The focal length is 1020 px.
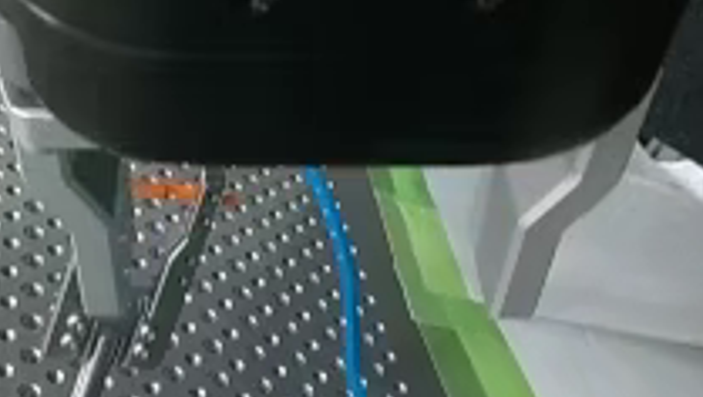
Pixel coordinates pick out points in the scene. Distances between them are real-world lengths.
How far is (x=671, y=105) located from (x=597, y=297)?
1.120ft

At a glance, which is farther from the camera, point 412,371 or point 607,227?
point 607,227

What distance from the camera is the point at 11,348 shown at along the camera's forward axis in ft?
1.296

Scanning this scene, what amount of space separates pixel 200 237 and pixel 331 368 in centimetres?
23.0

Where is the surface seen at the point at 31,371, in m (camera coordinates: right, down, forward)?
(-0.126, 0.068, 0.389)

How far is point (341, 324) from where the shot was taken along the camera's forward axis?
0.491 metres

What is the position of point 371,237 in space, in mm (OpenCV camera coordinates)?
(11, 21, 565)

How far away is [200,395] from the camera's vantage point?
41.8 centimetres

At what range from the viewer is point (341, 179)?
0.602 metres

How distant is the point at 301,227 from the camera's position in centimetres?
54.7

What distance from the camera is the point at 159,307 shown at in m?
0.257

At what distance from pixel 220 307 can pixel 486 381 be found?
134 millimetres

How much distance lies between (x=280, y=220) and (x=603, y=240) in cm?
25.1

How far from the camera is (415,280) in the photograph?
0.547m

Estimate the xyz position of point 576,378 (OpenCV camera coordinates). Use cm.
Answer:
(11.3, 9.1, 53.2)

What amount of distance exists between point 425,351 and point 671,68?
49.0 cm

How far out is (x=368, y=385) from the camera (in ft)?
1.517

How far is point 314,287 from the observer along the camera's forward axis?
0.506 meters

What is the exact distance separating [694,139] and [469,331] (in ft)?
1.432
